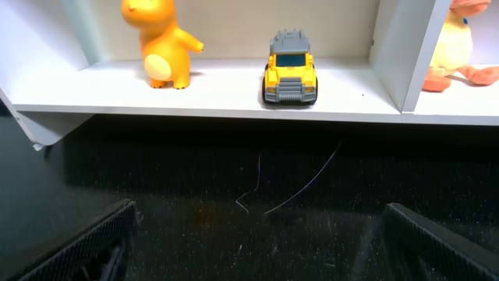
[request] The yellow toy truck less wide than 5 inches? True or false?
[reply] True
